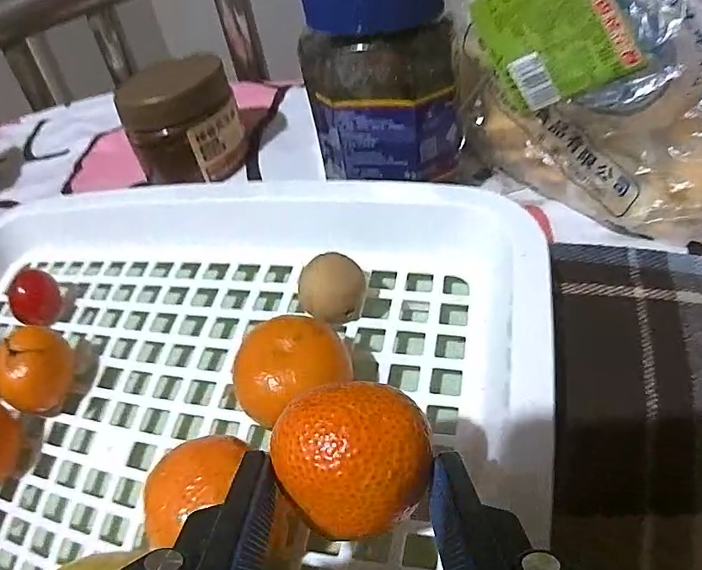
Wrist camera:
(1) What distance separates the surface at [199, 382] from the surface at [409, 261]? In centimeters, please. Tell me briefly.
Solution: About 10.2 centimeters, straight-line.
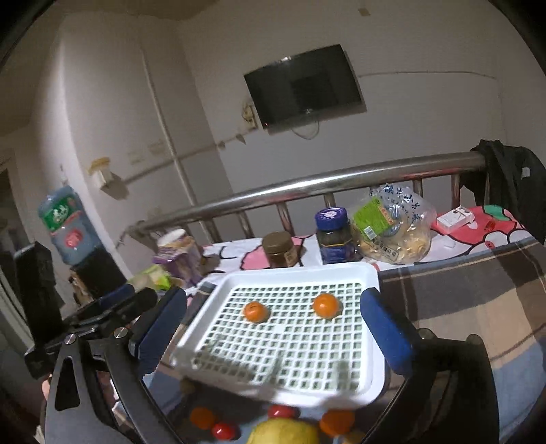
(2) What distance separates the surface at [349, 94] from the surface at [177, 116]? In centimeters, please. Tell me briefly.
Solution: About 124.8 centimeters, straight-line.
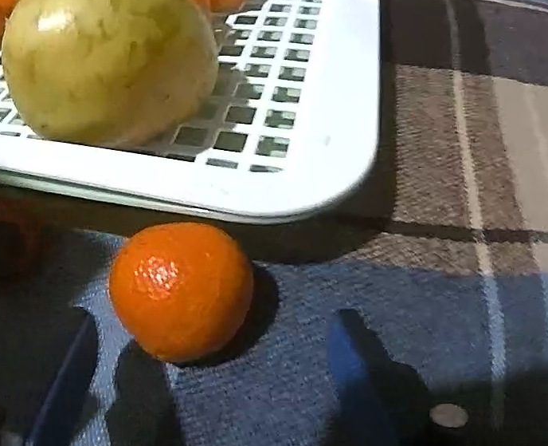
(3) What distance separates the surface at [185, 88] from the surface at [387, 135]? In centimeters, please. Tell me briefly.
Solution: About 8.6 centimeters, straight-line.
